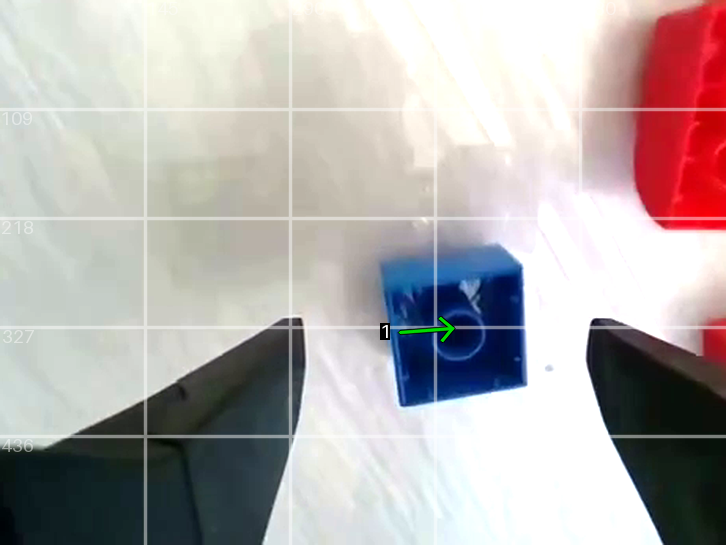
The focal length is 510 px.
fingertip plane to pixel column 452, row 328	0.5 inches
